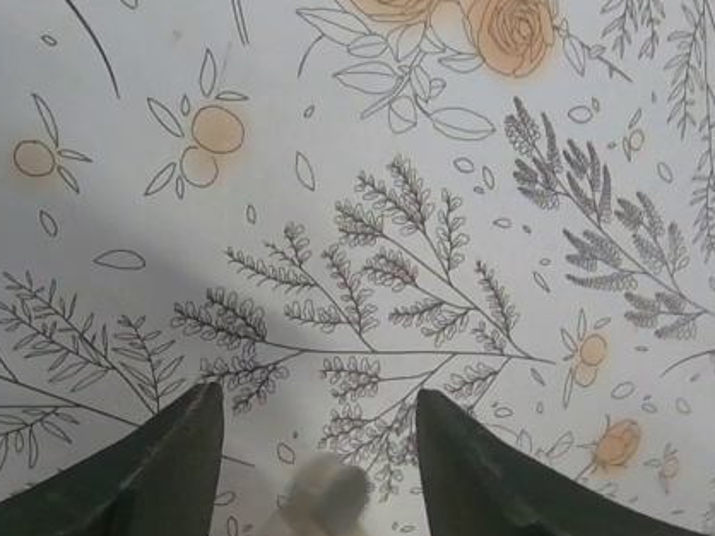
Prompt: Which is nearer to the camera, would you say: pixel (2, 129) or pixel (657, 55)?
Response: That would be pixel (2, 129).

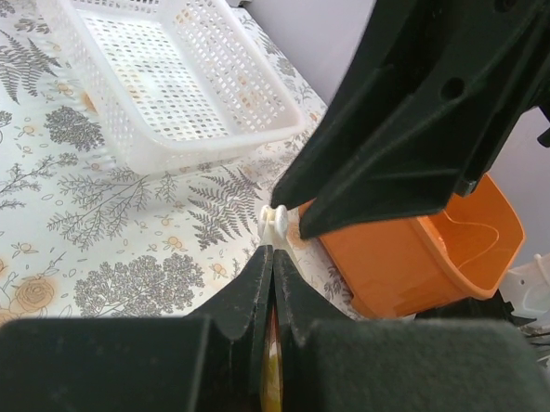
Prompt: Which is nearer to the camera, would you say: pixel (37, 198) or pixel (421, 231)?
Response: That would be pixel (37, 198).

